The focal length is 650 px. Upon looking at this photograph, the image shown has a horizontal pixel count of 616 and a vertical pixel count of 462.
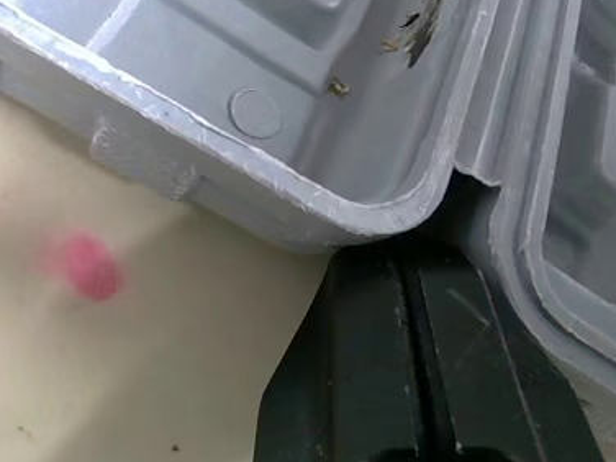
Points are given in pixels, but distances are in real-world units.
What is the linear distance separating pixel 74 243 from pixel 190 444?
2.9cm

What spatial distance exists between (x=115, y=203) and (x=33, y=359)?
0.071ft

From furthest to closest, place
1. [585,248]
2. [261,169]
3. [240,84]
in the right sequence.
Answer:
[585,248]
[240,84]
[261,169]

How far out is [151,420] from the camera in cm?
8.1

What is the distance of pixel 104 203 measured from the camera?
8.5 centimetres

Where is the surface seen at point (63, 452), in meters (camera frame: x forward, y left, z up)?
(0.076, 0.028, -0.025)

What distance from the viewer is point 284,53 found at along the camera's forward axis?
100 mm

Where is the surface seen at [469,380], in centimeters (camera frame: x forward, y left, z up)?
(6.2, -1.6, -1.4)

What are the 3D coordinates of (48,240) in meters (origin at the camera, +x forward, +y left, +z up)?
(0.081, 0.032, -0.001)

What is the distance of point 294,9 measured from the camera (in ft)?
0.324

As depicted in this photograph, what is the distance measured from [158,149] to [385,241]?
32 millimetres

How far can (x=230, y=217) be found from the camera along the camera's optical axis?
0.084 metres

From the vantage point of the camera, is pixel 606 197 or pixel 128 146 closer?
pixel 128 146

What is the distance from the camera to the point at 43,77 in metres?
0.071

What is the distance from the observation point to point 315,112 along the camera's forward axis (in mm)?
100

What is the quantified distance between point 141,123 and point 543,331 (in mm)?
55

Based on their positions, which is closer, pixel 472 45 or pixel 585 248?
pixel 472 45

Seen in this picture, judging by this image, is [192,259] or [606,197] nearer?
[192,259]

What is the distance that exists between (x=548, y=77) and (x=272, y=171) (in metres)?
0.051

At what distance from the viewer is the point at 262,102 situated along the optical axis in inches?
3.76

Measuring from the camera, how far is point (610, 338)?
86mm

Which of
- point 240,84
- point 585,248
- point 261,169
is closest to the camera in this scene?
point 261,169
